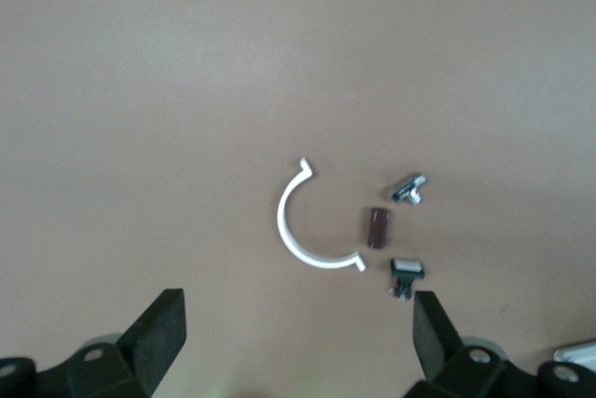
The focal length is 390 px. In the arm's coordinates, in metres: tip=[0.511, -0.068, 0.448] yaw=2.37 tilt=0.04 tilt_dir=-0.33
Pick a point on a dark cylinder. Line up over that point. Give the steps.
Dark cylinder: at (379, 217)
Where the gripper would land: (328, 175)
Offset right in the picture ≈ 0.079 m
Offset up in the picture ≈ -0.064 m
Picture right, in the arm's axes = (cos(yaw), sin(yaw)) = (cos(2.37), sin(2.37)) = (-0.717, 0.697)
Picture up, in the arm's axes = (-sin(yaw), cos(yaw)) = (-0.697, -0.717)
Move = offset right * picture right + offset up * picture up = 0.079 * (-0.717, 0.697) + (-0.064) * (-0.697, -0.717) = (-0.012, 0.101) m
Target = tip + move = (0.511, -0.068) + (-0.012, 0.101) = (0.499, 0.033) m
Distance to move = sqrt((-0.012)^2 + 0.101^2) = 0.102 m
Lined up to begin with (within 0.02 m)? 0.102 >= 0.02, so no
